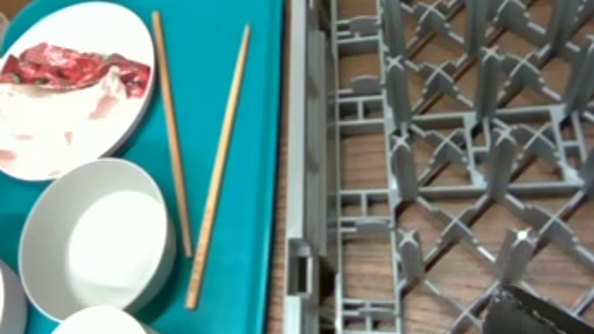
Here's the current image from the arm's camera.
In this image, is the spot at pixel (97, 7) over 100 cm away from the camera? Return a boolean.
False

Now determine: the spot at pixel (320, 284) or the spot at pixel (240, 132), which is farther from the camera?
spot at pixel (240, 132)

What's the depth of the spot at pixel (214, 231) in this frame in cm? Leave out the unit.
42.1

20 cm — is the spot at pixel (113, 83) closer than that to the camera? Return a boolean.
False

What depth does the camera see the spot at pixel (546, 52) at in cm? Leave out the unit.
40.5

